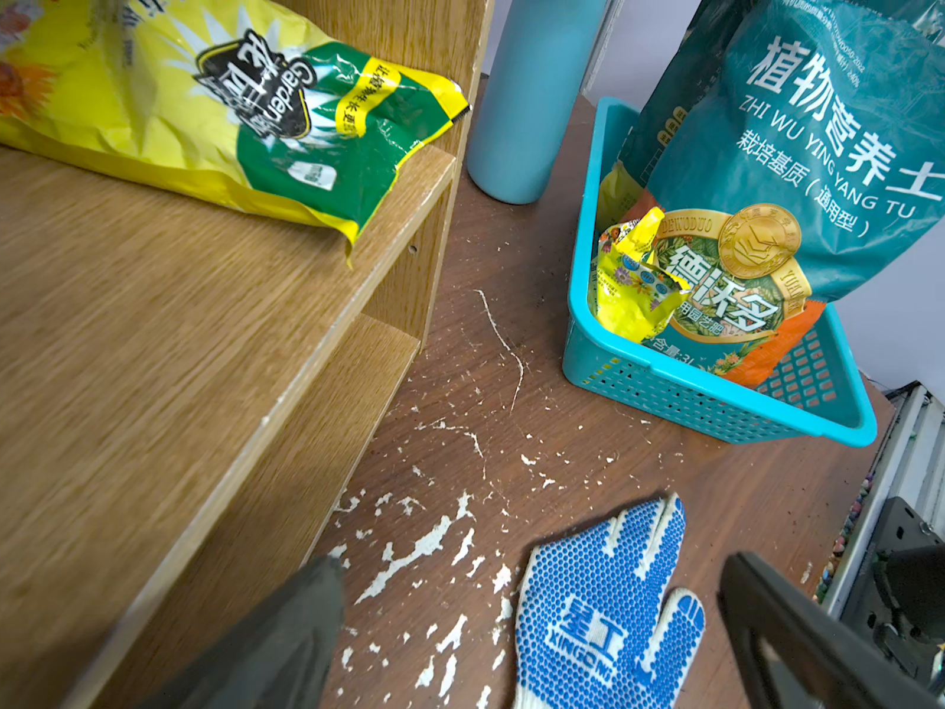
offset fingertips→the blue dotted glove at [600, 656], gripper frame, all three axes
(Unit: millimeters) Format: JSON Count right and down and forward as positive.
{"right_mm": 48, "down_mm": 189, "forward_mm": 81}
